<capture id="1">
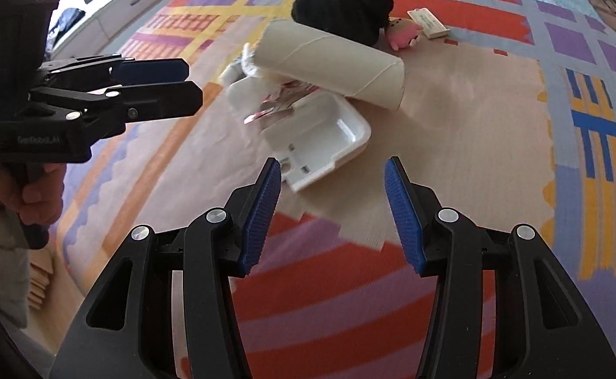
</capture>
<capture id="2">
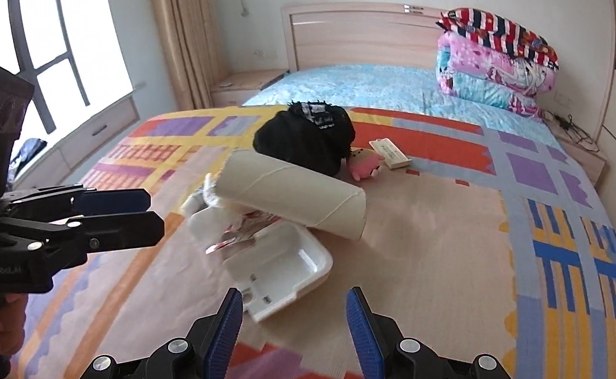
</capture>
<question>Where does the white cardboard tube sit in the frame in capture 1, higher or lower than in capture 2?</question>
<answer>higher</answer>
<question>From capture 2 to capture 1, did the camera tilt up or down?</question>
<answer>down</answer>
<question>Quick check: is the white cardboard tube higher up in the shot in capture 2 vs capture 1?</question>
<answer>no</answer>
